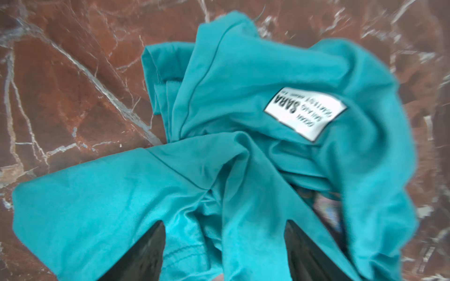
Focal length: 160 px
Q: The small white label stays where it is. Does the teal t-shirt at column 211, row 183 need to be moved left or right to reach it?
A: right
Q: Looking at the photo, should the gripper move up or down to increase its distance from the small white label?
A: down
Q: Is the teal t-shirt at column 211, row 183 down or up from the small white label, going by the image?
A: down
